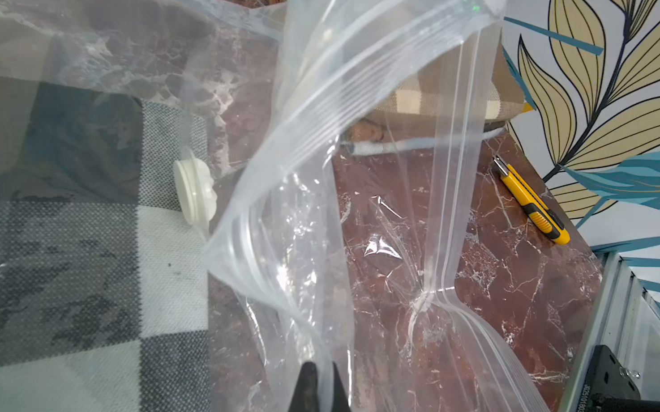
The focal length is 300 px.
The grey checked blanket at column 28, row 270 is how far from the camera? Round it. 16cm, roughly.
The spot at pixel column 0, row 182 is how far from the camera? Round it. 17cm, roughly.
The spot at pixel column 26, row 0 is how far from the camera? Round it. 22cm, roughly.
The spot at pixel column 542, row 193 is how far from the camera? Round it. 51cm, roughly.
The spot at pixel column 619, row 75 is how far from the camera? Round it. 47cm, roughly.
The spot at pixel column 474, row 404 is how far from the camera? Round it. 29cm, roughly.
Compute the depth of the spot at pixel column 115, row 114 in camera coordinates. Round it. It's 22cm away.
